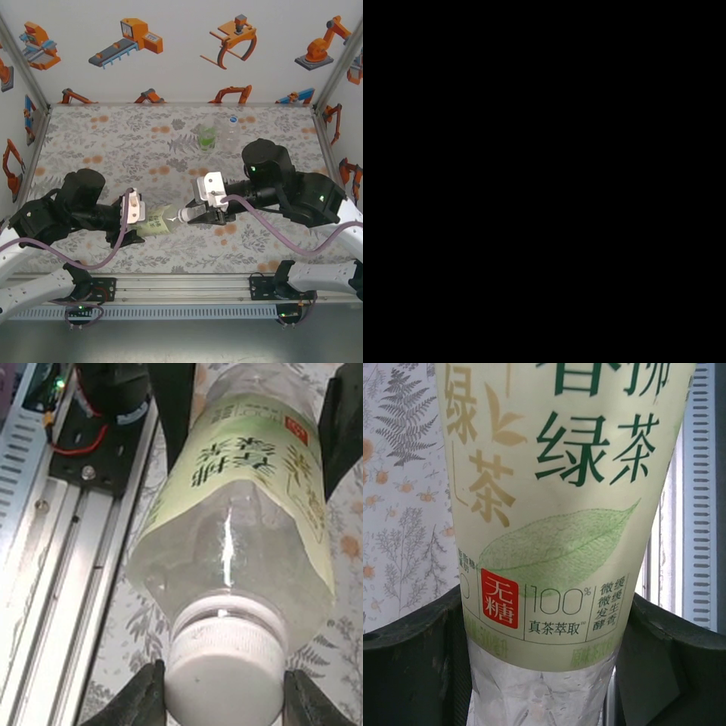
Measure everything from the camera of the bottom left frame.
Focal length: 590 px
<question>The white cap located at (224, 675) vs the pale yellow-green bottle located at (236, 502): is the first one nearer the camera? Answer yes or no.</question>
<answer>yes</answer>
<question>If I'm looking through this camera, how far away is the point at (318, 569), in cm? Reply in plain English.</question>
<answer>The point at (318, 569) lies at roughly 16.9cm from the camera.</answer>
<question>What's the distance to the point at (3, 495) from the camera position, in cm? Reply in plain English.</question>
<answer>The distance from the camera to the point at (3, 495) is 53.8cm.</answer>
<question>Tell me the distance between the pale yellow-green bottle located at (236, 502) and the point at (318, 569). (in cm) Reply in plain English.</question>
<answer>The Euclidean distance from the pale yellow-green bottle located at (236, 502) to the point at (318, 569) measures 3.1cm.</answer>
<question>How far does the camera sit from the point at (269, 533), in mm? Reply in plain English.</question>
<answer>The camera sees the point at (269, 533) at a depth of 167mm.</answer>
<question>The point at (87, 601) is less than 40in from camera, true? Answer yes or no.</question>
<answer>yes</answer>
